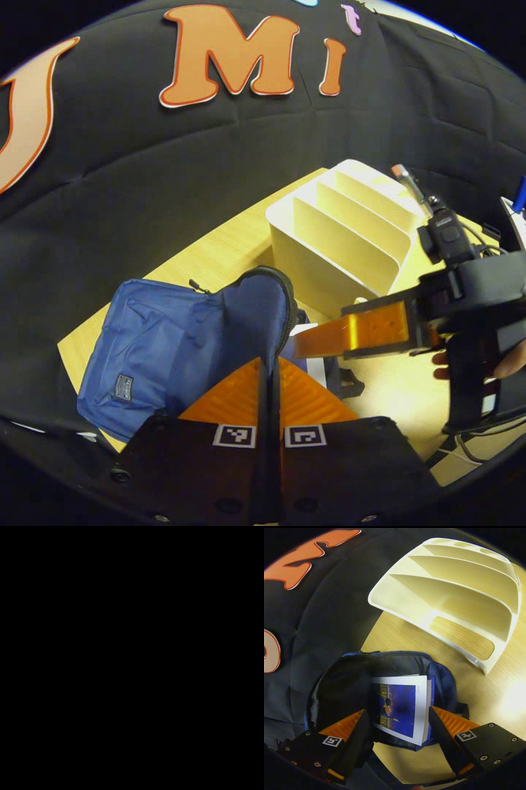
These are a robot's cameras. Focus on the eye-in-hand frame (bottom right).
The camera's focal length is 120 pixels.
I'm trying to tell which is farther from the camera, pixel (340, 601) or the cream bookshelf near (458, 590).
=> It's pixel (340, 601).
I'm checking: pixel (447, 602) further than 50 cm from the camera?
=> No.
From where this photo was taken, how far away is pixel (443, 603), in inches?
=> 8.4 in from the camera.
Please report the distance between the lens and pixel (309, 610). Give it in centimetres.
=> 27.7 cm from the camera.
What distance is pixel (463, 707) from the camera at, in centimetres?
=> Pixel (463, 707) sits about 21.7 cm away.
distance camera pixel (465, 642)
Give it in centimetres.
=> Around 24.6 cm.
